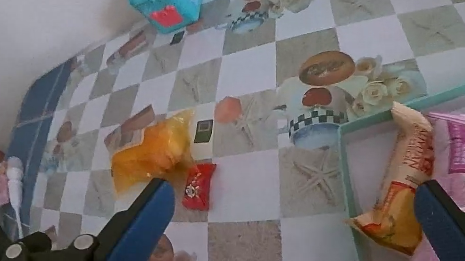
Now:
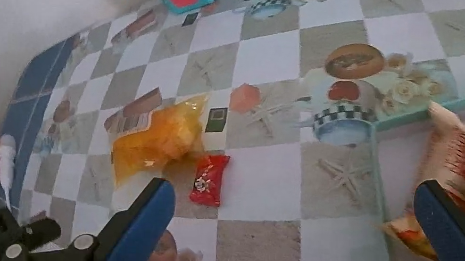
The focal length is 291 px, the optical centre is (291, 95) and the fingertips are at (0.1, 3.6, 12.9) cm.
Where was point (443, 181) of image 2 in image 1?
[403, 177]
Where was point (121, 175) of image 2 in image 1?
[121, 186]
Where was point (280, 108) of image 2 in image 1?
[259, 117]
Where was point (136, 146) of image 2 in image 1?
[132, 159]
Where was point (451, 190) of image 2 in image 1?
[412, 185]
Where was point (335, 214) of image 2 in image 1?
[311, 212]
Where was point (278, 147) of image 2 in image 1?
[258, 153]
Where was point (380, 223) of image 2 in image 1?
[347, 218]
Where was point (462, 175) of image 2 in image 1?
[423, 171]
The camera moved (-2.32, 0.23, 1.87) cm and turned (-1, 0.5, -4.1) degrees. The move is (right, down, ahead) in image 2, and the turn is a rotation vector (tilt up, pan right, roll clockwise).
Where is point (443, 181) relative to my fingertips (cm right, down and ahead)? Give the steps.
Match in image 1: (403, 177)
Lens distortion: too large to triangulate
Estimated depth ≈ 14.1 cm
Right of the camera ≈ 8.4 cm
Down from the camera ≈ 4.8 cm
Offset = (right, down, depth) − fingertips = (8.4, 4.8, 14.1) − (0.1, 3.6, 12.9) = (8.3, 1.2, 1.2) cm
Would the fingertips close on that exact spot? no
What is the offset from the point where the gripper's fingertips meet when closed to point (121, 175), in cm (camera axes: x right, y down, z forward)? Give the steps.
Match in image 1: (121, 186)
Lens distortion: too large to triangulate
Estimated depth ≈ 22.6 cm
Right of the camera ≈ -15.6 cm
Down from the camera ≈ 7.3 cm
Offset = (right, down, depth) − fingertips = (-15.6, 7.3, 22.6) − (0.1, 3.6, 12.9) = (-15.7, 3.7, 9.7) cm
Would the fingertips close on that exact spot? no
